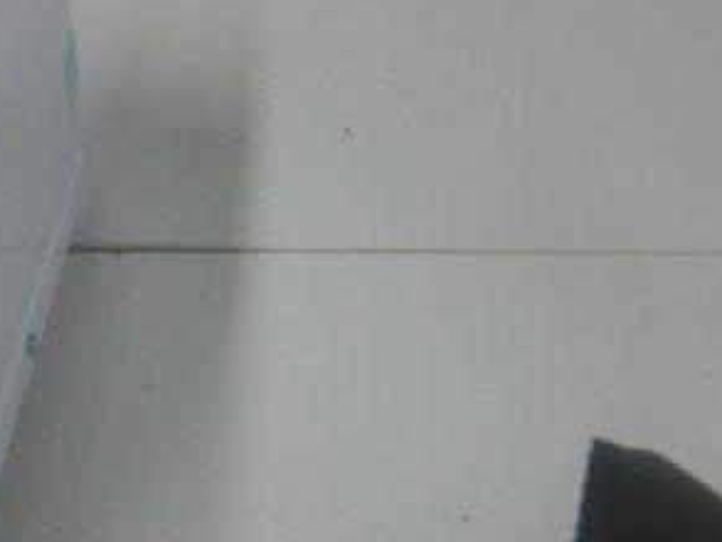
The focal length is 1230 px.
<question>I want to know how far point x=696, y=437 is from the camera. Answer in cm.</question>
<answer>around 46.4 cm</answer>
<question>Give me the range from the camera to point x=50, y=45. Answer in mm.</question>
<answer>around 477 mm</answer>
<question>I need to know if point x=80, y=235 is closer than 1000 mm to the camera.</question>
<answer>yes</answer>
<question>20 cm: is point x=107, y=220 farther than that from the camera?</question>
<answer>yes</answer>
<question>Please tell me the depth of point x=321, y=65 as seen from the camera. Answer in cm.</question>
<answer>around 68.5 cm</answer>
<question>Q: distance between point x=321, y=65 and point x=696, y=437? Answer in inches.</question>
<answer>around 12.4 in</answer>
